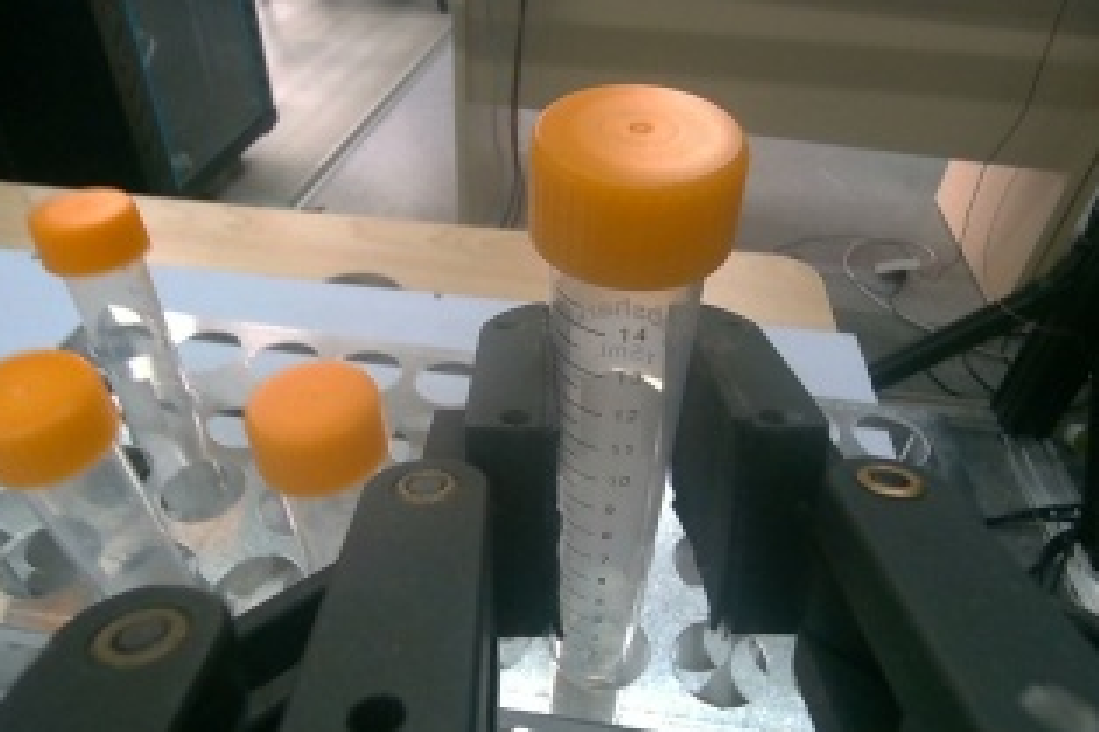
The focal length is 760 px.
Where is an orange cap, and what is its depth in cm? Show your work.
Location: (316, 415)
Edge pixels: (250, 443), (380, 417)
Size in pixels = √((380 − 250)² + (443 − 417)²) = 133 px
Real size ≈ 1.9 cm
Depth = focal length × real size ÷ size in pixels = 760 × 1.9 ÷ 133 = 10.9 cm
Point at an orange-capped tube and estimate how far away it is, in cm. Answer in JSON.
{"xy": [649, 229], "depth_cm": 6.9}
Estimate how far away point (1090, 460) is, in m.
1.156
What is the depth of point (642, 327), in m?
0.080
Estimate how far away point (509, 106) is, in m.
1.422
